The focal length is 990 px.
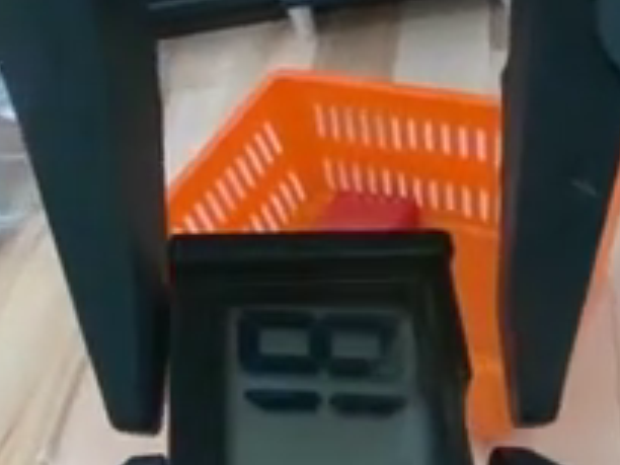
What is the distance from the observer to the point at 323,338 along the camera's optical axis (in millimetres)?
112

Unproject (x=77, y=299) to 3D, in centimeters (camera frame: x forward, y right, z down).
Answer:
(10.9, -2.6, 0.8)

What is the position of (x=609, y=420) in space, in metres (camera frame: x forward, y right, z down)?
(0.315, 0.095, 0.060)

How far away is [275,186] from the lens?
1.341ft

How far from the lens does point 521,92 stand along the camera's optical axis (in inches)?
4.30

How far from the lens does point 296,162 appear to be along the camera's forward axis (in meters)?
0.416

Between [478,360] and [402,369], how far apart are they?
0.240 m

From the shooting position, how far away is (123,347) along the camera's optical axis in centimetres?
10.8

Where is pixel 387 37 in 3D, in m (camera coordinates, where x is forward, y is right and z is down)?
(0.510, 0.038, -0.096)

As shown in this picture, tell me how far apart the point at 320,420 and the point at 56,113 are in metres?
0.045

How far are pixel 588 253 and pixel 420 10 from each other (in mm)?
431

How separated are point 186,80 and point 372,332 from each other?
1.415ft

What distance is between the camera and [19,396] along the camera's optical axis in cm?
38.4

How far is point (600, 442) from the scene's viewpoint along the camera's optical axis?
31.0 cm

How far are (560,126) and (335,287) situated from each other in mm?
31

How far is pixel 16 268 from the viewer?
0.445 metres

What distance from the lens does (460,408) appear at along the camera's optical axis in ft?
0.352
